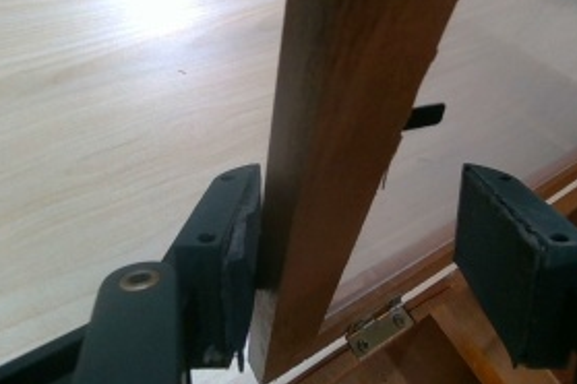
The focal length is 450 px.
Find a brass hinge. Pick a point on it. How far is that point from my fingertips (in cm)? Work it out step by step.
Where the fingertips would meet: pixel (354, 201), depth ≈ 11.4 cm
Brass hinge: pixel (375, 331), depth ≈ 15.2 cm
Ahead = object depth - fingertip depth = 15.2 - 11.4 = 3.8 cm
Right of the fingertips ≈ 1.0 cm
Down from the fingertips ≈ 4.7 cm
Total distance = sqrt(ahead^2 + right^2 + down^2) = sqrt(3.8^2 + 1.0^2 + 4.7^2) = 6.1 cm
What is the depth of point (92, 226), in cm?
20.2
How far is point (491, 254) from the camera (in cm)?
8.2
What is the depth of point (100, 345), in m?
0.052
